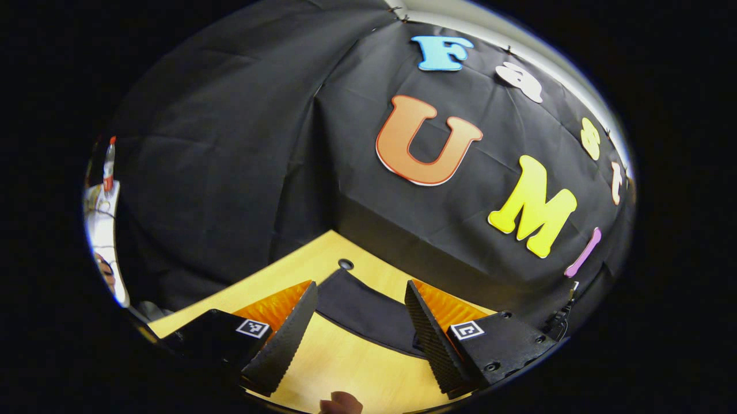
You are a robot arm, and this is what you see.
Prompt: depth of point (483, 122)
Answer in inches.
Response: 17.4 in.

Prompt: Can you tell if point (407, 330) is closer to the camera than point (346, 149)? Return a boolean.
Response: True

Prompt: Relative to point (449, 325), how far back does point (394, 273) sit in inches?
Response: 20.5 in.

